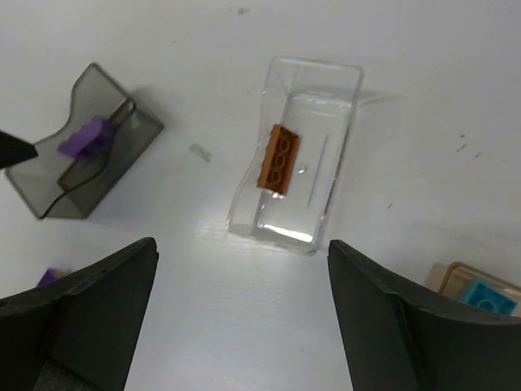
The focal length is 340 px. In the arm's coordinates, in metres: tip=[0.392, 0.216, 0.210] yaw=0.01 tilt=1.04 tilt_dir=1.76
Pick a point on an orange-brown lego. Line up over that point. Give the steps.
Orange-brown lego: pixel (281, 150)
Where the gripper would land: (307, 250)
Error right in the image ≈ -0.019 m
Error up in the image ≈ 0.096 m
Image right, in the arm's axes = (cos(yaw), sin(yaw)) = (cos(0.01), sin(0.01)) = (1.000, 0.010)
Image up, in the arm's axes = (-sin(yaw), cos(yaw)) = (-0.010, 1.000)
Move = error right × image right + error up × image up = -0.019 × (1.000, 0.010) + 0.096 × (-0.010, 1.000) = (-0.020, 0.096) m
Target = tip + move = (0.392, 0.216) + (-0.020, 0.096) = (0.372, 0.312) m
Length of the move = √((-0.020)² + 0.096²) = 0.098 m
Lined up before the move (within 0.02 m)? 0.098 ≥ 0.02, so no
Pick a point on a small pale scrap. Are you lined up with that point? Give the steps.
Small pale scrap: pixel (196, 148)
Where the gripper would land: (307, 250)
Error right in the image ≈ -0.121 m
Error up in the image ≈ 0.113 m
Image right, in the arm's axes = (cos(yaw), sin(yaw)) = (cos(0.01), sin(0.01)) = (1.000, 0.010)
Image up, in the arm's axes = (-sin(yaw), cos(yaw)) = (-0.010, 1.000)
Move = error right × image right + error up × image up = -0.121 × (1.000, 0.010) + 0.113 × (-0.010, 1.000) = (-0.122, 0.112) m
Target = tip + move = (0.392, 0.216) + (-0.122, 0.112) = (0.270, 0.328) m
Length of the move = √((-0.122)² + 0.112²) = 0.166 m
Lined up (within 0.02 m)? 0.166 ≥ 0.02, so no
